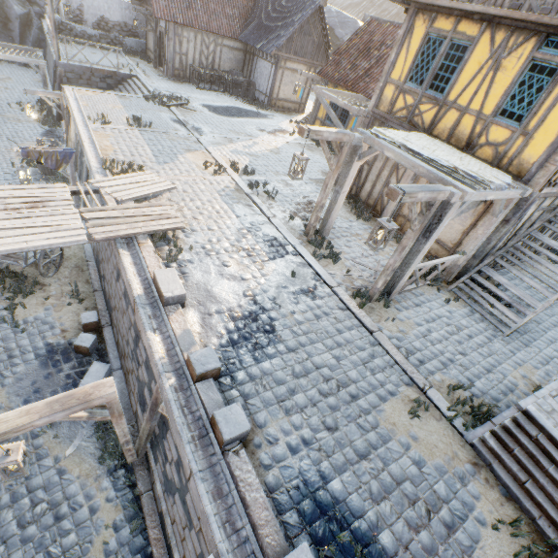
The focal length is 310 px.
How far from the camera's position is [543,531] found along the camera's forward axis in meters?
4.64

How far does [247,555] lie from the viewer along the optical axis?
3522mm

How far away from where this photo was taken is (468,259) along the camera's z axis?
29.4 feet

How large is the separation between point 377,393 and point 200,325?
3434mm

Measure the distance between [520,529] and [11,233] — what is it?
31.7 feet

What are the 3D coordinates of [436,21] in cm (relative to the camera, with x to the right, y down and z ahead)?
(437, -719, 867)

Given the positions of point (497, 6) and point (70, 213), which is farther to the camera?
point (497, 6)

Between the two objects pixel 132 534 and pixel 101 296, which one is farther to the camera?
pixel 101 296

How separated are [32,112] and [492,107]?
17.5 metres

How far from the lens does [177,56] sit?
62.5ft

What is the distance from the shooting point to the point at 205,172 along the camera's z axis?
1058cm

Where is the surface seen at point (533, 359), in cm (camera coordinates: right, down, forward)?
(604, 190, 768)

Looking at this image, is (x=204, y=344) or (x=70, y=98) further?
(x=70, y=98)

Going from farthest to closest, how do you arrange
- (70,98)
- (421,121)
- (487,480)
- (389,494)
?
1. (70,98)
2. (421,121)
3. (487,480)
4. (389,494)

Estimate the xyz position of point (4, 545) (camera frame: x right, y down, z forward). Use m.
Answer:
(-4.69, 4.55, 5.24)

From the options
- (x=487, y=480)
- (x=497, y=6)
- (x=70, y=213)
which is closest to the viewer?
(x=487, y=480)

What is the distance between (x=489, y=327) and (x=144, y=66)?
80.2ft

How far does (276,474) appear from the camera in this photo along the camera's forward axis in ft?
13.9

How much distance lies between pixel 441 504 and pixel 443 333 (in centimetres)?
382

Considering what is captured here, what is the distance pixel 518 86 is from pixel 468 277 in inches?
188

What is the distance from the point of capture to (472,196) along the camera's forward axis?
20.0 feet

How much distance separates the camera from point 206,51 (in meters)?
19.7

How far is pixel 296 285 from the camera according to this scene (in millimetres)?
7323
